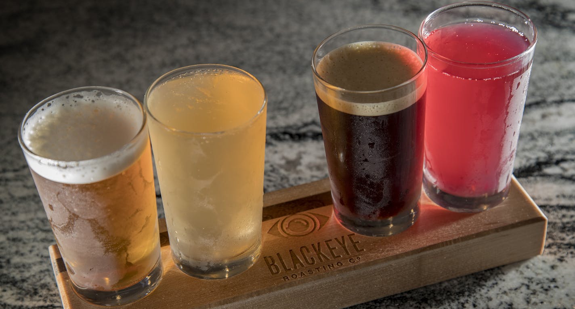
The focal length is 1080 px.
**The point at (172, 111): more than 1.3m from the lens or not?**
no

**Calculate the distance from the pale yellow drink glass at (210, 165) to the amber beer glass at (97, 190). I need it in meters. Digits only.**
0.057

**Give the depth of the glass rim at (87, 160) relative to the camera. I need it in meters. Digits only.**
0.514

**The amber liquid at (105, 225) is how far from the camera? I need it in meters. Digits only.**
0.541

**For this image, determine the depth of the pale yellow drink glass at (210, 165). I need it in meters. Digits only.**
0.534

